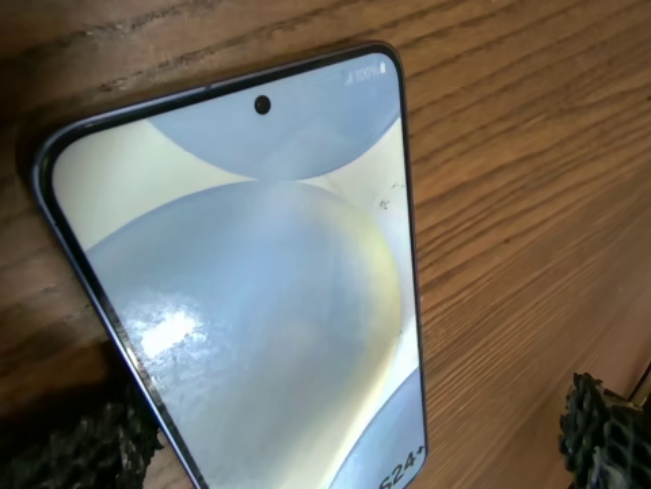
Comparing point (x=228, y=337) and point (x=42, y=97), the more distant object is point (x=228, y=337).
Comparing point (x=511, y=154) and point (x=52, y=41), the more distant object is point (x=511, y=154).
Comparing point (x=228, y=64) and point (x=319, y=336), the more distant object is point (x=319, y=336).
